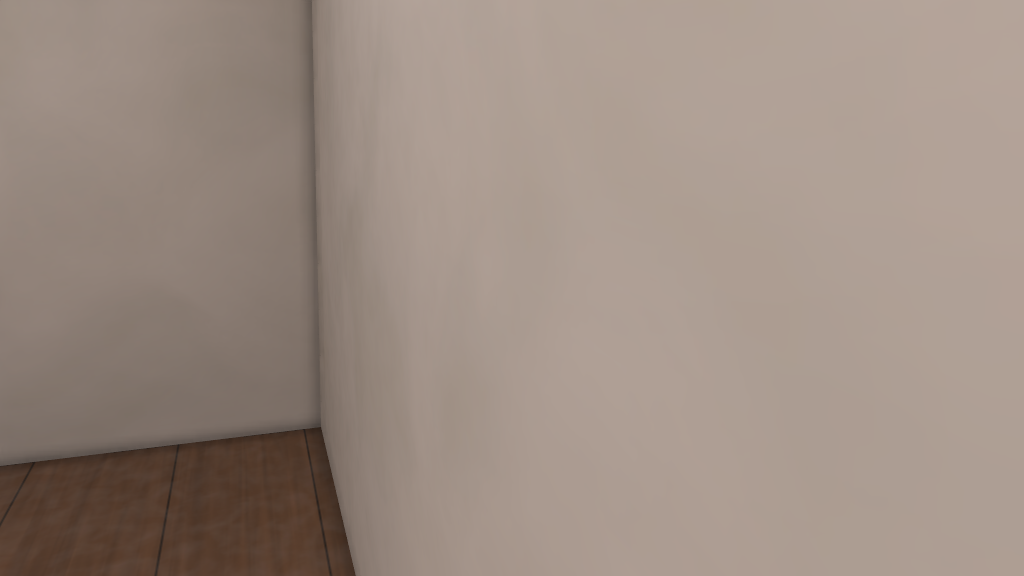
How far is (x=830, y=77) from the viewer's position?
0.17 metres

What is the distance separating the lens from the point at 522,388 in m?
0.39

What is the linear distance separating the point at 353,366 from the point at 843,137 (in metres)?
0.95

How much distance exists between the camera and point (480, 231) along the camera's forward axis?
0.44m

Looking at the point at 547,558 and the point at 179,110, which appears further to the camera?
the point at 179,110

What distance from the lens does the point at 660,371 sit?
0.25 m

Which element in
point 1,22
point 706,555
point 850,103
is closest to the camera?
point 850,103

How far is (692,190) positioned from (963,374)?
0.11 metres

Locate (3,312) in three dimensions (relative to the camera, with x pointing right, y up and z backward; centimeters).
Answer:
(-102.7, -4.9, -131.7)

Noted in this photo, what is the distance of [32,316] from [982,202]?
1618 millimetres

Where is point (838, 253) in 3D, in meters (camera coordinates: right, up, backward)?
(0.087, 0.009, -0.174)

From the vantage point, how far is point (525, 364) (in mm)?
379

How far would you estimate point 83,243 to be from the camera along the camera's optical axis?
133.6 centimetres

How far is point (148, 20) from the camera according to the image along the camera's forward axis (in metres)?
1.27

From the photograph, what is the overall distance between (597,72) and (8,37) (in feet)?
4.52

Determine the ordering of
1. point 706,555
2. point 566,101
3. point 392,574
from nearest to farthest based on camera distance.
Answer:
point 706,555 < point 566,101 < point 392,574

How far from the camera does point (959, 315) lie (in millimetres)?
145

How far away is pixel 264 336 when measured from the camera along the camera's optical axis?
4.998 ft

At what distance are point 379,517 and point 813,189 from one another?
819 mm

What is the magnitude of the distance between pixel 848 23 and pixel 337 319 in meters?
1.13

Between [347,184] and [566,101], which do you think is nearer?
[566,101]

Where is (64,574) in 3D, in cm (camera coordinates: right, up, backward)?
(-75.6, -48.4, -110.2)

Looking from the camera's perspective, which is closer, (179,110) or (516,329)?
(516,329)
